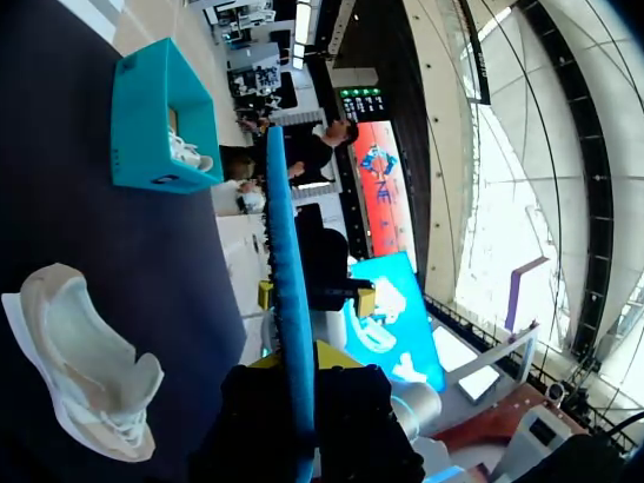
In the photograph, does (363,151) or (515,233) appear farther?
(363,151)

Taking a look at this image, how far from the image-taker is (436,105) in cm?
533.6

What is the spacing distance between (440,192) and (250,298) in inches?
210.10

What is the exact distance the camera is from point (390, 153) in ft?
23.796

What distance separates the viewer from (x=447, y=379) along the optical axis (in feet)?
5.570

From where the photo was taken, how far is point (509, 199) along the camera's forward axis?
13.798 ft

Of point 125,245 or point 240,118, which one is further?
point 240,118

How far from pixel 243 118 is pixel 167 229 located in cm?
711.4

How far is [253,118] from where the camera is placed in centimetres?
666.2

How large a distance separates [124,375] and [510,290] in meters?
2.479

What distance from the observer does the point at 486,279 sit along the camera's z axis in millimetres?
4541

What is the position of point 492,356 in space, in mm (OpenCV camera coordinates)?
(1612, 1055, 1743)

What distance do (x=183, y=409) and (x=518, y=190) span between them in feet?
19.240

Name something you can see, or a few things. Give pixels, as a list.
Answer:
- insole [287,289]

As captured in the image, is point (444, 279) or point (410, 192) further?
point (410, 192)

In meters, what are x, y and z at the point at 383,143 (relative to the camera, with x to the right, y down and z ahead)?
(1.939, -3.081, 7.241)

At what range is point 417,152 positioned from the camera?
652.5cm

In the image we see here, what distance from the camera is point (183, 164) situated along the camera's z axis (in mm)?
399
